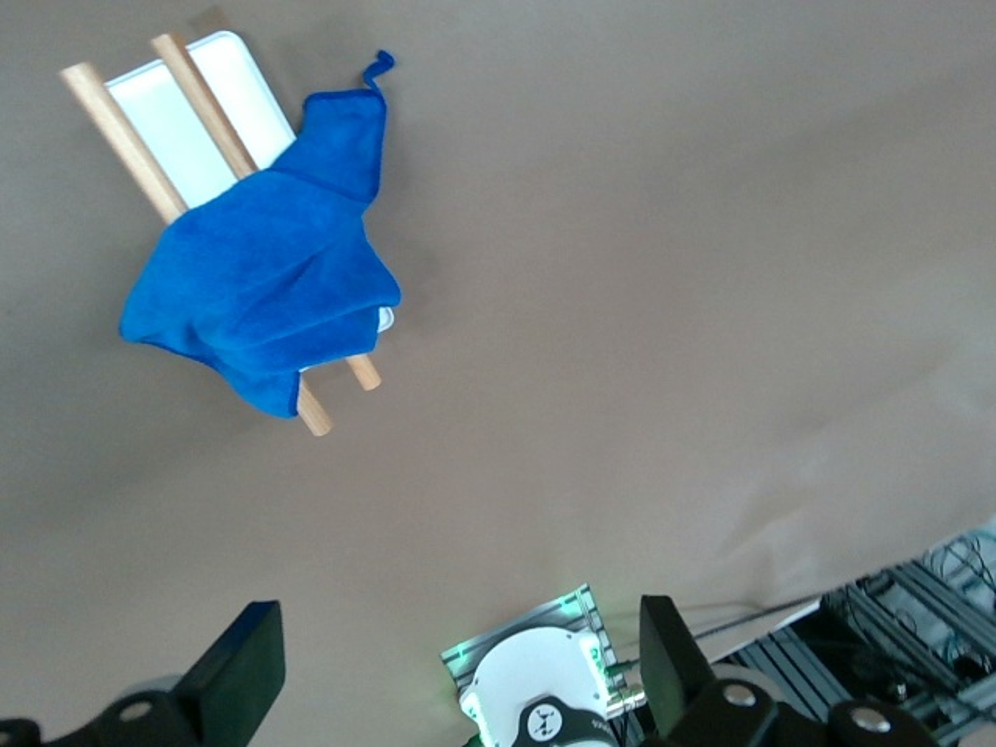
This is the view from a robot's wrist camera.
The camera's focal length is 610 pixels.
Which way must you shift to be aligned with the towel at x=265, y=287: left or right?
left
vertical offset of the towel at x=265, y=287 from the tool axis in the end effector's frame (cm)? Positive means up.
10.0
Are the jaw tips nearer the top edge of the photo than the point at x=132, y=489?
no
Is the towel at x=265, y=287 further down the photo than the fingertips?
no
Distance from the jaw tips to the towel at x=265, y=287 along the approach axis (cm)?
20.2
